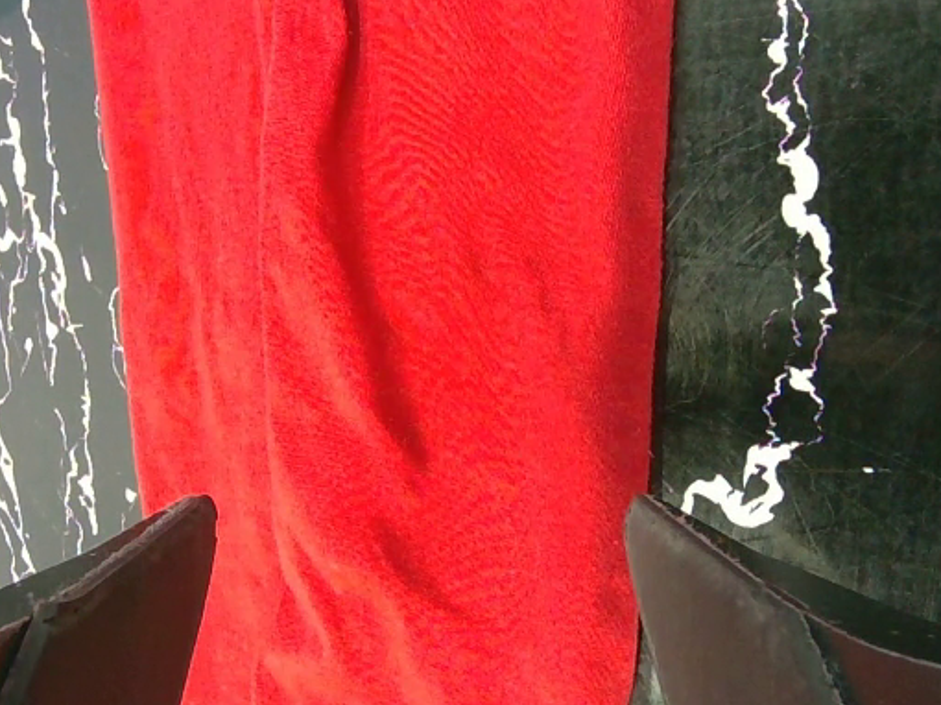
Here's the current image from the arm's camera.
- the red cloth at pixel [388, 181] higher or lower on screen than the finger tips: Higher.
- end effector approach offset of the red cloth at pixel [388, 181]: 3.9in.
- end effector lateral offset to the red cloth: Left 0.3in.
